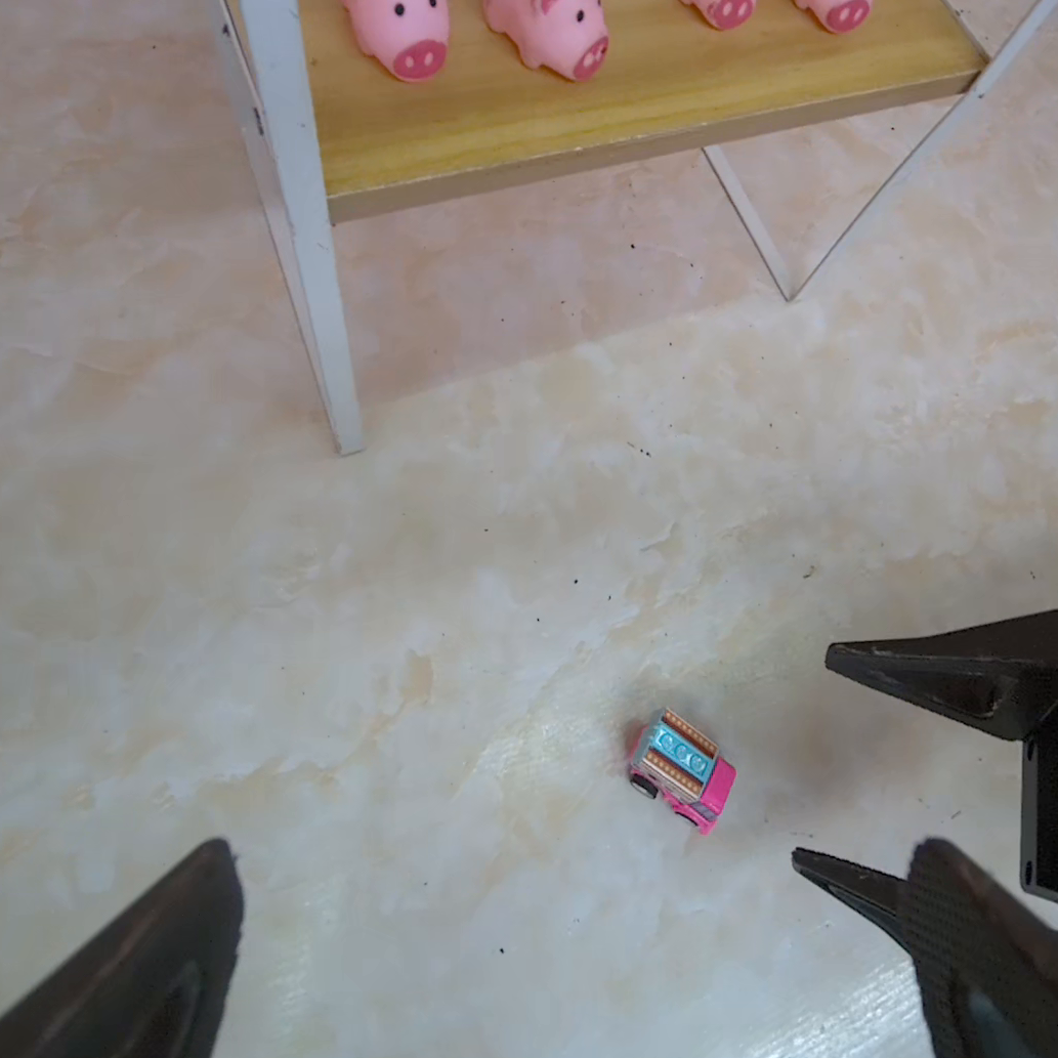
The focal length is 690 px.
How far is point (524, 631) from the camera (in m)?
0.330
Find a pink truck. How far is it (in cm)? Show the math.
Location: (677, 770)
Opposite edges: (637, 738), (726, 799)
Size in pixels = sqrt((726 - 637)**2 + (799 - 738)**2) = 108 px
True size ~ 4.5 cm
Distance = focal length * true size / size in pixels = 690 * 4.5 / 108 = 28.8 cm
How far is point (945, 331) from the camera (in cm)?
45.4
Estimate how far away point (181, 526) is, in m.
0.317
